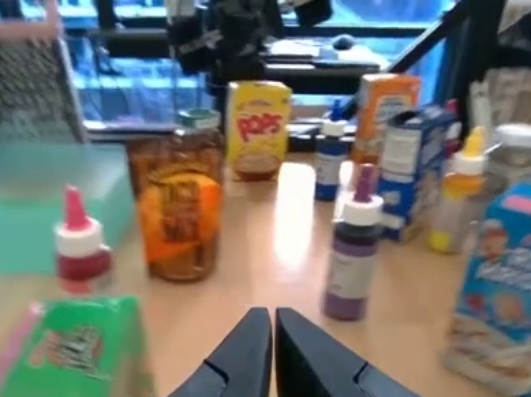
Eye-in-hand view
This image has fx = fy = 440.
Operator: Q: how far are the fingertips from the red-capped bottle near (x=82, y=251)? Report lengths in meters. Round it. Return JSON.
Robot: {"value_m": 0.19}
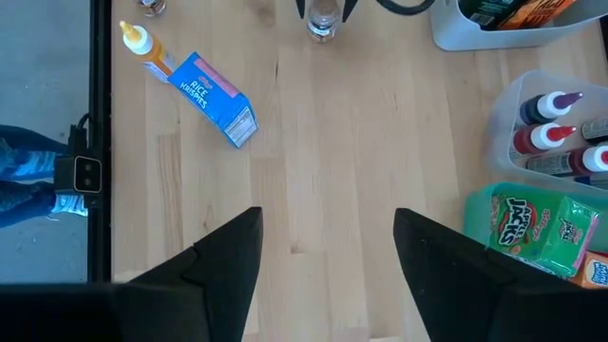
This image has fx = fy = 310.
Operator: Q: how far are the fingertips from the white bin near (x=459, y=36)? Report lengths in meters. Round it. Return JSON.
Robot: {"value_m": 0.40}
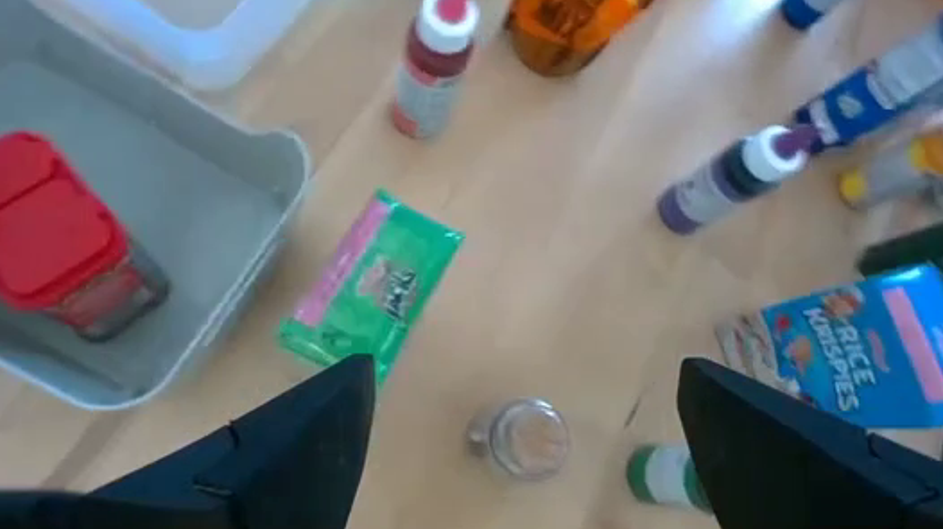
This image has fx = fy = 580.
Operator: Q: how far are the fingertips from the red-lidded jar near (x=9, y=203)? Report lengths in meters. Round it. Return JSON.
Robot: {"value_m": 0.22}
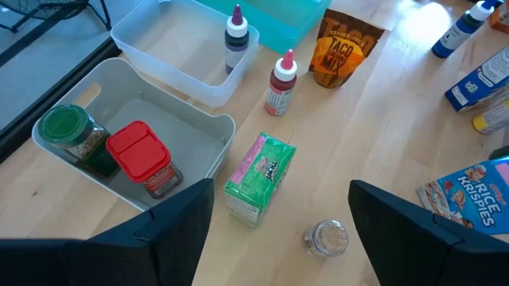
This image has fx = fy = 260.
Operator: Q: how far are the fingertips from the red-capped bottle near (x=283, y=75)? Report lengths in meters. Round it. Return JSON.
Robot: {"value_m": 0.24}
